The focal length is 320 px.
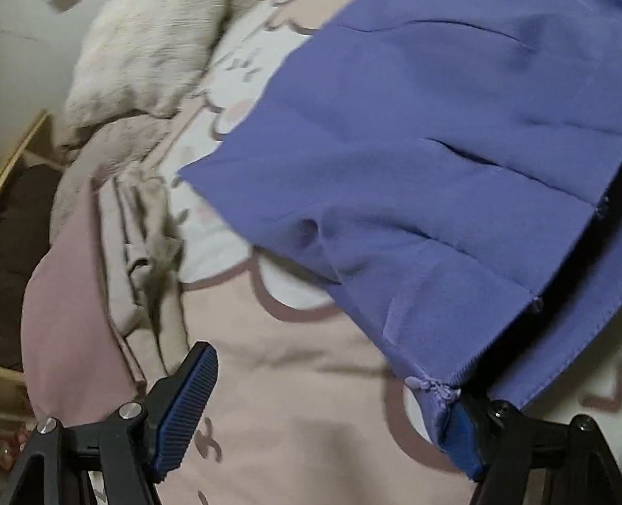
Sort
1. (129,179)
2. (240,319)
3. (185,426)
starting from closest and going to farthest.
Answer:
(185,426)
(240,319)
(129,179)

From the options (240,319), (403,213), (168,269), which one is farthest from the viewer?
(168,269)

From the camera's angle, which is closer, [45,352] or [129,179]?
[45,352]

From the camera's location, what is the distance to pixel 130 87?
465 millimetres

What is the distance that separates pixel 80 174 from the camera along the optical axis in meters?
0.522

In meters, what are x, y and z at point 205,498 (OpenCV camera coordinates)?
(-0.076, 0.177, 0.167)

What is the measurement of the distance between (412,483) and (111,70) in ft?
2.369

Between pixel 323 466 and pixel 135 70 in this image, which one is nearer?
pixel 323 466

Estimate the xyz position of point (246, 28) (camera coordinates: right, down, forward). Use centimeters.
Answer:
(-11.9, -42.1, 47.2)

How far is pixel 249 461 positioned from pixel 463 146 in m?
0.212

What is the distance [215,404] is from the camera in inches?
7.79

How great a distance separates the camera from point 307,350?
0.177 meters

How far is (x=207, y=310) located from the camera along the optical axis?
0.248 m

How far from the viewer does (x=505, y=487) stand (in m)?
0.041

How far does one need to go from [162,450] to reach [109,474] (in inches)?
0.63

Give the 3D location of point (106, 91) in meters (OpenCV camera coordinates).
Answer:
(-0.397, -0.317, 0.462)

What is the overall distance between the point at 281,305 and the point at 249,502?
0.134 metres

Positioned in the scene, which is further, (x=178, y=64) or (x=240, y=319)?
(x=178, y=64)

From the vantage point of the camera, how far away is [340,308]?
0.175 metres

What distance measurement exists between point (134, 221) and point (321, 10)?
0.358 metres

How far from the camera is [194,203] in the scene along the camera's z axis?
1.112ft

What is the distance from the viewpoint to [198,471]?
0.596 ft

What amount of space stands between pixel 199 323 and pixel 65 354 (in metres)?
0.163
